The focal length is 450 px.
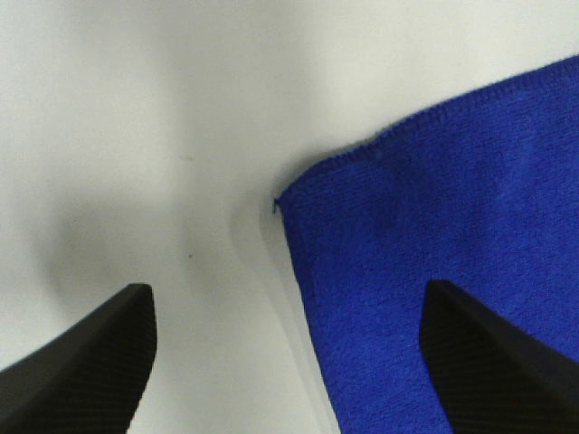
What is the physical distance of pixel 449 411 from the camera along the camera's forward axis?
106 mm

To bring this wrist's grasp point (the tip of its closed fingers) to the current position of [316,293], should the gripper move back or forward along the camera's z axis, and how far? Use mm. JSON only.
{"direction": "forward", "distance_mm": 36}

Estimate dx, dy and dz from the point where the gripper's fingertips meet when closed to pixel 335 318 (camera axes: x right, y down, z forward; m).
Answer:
(0.017, 0.012, 0.041)

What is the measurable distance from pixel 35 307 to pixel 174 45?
0.097 metres

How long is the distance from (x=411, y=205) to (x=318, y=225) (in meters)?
0.036

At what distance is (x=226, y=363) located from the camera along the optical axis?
164 mm

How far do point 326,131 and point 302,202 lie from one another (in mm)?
26

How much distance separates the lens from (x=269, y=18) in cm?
14.3

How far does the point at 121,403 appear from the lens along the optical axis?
9.8cm

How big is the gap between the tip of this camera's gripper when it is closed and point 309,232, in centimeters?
3.8

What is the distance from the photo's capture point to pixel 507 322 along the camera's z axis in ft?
0.313

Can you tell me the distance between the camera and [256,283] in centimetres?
16.0

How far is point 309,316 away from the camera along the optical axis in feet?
0.523

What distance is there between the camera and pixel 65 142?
0.140m

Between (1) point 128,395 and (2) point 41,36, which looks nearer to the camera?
(1) point 128,395

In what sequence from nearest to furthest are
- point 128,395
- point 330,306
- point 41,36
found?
point 128,395 → point 41,36 → point 330,306

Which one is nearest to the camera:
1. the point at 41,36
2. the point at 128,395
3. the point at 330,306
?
the point at 128,395

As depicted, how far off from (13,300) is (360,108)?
13.1cm

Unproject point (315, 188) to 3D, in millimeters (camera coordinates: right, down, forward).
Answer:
(9, -3, 150)

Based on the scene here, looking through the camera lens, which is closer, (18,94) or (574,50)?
(18,94)

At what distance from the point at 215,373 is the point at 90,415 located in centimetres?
8.4

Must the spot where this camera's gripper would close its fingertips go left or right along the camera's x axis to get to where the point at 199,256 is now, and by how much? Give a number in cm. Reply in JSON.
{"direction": "left", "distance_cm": 3.0}

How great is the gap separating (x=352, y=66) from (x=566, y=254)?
11.5 cm

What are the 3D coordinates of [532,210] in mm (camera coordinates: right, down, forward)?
(94, 5, 172)

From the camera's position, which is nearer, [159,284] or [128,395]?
[128,395]

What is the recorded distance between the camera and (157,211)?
0.149m

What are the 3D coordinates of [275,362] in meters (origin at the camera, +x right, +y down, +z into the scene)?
(-0.005, 0.062, 0.167)
